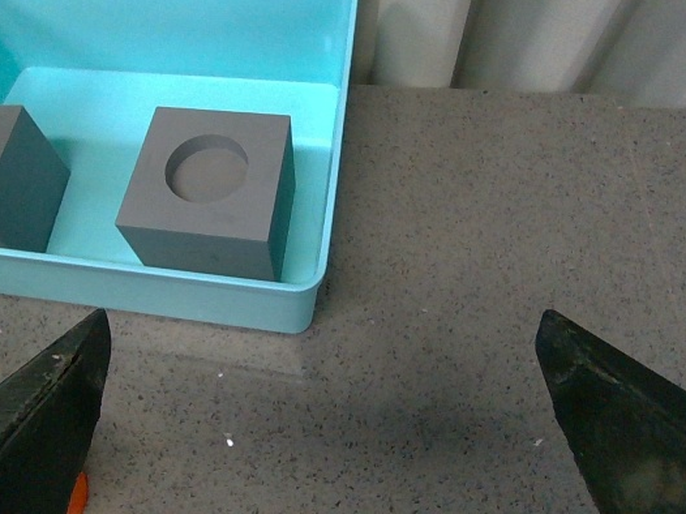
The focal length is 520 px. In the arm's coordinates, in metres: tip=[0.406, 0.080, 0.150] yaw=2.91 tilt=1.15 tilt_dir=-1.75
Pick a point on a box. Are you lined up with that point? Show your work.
Box: pixel (91, 50)
Going straight down, the gripper lands at: (327, 490)
Offset right in the picture ≈ -0.186 m
Offset up in the picture ≈ 0.336 m
Picture right, in the arm's axes = (cos(yaw), sin(yaw)) = (cos(2.91), sin(2.91)) = (-0.973, 0.230)
Picture up, in the arm's axes = (-sin(yaw), cos(yaw)) = (-0.230, -0.973)
Move = offset right · picture right + offset up · picture up = -0.186 · (-0.973, 0.230) + 0.336 · (-0.230, -0.973) = (0.104, -0.370) m
Target = tip + move = (0.406, 0.080) + (0.104, -0.370) = (0.510, -0.290) m
Length of the move = √(0.104² + (-0.370)²) = 0.384 m
Lined up (within 0.02 m)? 0.384 ≥ 0.02, so no
